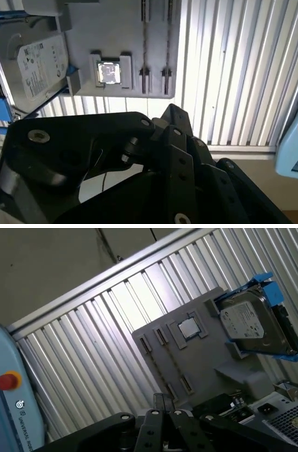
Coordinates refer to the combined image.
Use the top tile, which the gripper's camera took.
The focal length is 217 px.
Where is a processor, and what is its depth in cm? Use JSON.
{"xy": [109, 73], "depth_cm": 34.1}
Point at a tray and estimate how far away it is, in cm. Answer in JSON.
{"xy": [96, 30], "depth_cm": 31.9}
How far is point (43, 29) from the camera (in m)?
0.27
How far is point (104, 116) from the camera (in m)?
0.10
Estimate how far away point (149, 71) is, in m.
0.34
